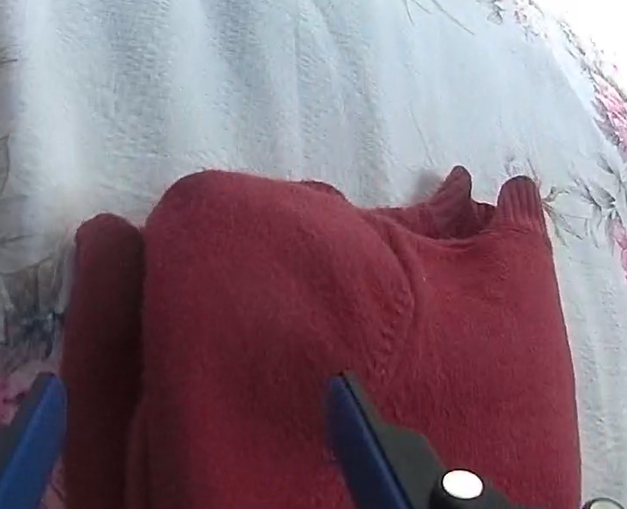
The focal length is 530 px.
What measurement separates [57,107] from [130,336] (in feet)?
0.422

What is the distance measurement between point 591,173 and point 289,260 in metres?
0.432

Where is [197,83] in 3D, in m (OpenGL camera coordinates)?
(-0.063, 0.098, -0.285)

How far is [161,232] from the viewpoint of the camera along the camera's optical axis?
182 millimetres

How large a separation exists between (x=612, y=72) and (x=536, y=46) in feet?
0.740

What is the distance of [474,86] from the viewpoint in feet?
1.445

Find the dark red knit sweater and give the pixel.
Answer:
[323, 344]

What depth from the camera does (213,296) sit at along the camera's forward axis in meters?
0.170

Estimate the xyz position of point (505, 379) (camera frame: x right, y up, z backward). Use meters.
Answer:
(0.090, -0.055, -0.226)

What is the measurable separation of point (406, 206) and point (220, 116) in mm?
118

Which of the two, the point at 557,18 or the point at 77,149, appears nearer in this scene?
the point at 77,149

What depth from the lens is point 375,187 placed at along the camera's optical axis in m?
0.316

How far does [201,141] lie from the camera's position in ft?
0.882

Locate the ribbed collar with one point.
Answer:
(486,207)

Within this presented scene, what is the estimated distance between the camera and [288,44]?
1.105 ft

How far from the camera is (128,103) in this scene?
0.842 feet

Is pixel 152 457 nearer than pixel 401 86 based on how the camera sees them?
Yes

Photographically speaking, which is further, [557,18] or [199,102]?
[557,18]

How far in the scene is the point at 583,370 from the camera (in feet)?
1.174
